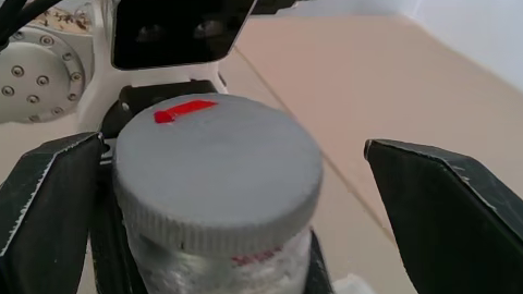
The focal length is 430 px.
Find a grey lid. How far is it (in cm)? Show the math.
Location: (221, 181)
Edges: (114, 174), (321, 174)
Size in the image = 321 − 114 = 207 px
True size ≈ 4.3 cm
Depth = focal length × true size ÷ size in the image = 430 × 4.3 ÷ 207 = 8.9 cm
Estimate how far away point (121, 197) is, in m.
0.088
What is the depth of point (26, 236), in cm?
6.2
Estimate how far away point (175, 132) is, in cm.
10.2
